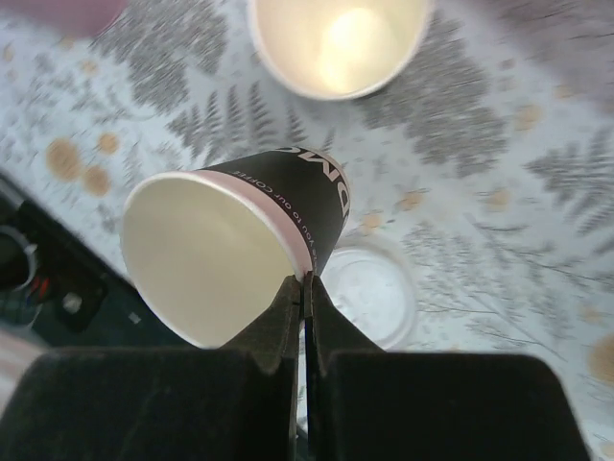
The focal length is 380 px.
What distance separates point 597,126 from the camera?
25.0 cm

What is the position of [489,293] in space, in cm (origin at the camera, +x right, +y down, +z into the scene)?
(14.1, 4.5, 29.0)

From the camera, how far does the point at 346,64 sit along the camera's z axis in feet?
0.899

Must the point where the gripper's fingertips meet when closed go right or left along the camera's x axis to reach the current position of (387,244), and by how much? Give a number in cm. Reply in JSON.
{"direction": "right", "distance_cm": 6.5}

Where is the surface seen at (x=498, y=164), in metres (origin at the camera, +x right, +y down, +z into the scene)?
(0.137, -0.050, 0.269)

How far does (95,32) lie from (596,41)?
0.378 m

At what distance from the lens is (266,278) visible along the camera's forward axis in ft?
0.607

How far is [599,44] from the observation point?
241mm

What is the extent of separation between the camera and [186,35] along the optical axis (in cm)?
30.4

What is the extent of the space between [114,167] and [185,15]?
0.147 metres

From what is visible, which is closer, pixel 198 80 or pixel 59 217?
pixel 198 80

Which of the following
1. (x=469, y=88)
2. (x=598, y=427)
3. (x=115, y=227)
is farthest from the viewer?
(x=115, y=227)

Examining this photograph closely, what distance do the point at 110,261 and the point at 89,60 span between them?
0.185 m

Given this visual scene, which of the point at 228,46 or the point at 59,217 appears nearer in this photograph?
the point at 228,46

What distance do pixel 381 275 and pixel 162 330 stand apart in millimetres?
228

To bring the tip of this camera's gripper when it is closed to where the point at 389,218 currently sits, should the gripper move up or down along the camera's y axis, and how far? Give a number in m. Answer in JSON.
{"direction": "up", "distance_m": 0.032}

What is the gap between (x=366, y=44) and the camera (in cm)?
26.8

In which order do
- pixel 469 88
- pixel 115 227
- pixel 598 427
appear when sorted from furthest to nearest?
pixel 115 227 > pixel 598 427 > pixel 469 88

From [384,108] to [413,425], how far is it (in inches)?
10.90

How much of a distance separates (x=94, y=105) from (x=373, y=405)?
388 millimetres

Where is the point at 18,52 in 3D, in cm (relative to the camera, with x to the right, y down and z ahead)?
(-26.7, -16.8, 34.5)

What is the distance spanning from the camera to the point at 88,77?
1.093 feet

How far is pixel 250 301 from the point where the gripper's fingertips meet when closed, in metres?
0.048

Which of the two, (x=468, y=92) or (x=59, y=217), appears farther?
(x=59, y=217)

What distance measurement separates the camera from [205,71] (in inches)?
12.06

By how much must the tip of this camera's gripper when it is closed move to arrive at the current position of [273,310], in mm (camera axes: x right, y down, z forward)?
(-8, 2, -46)

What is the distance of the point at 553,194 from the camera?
265mm
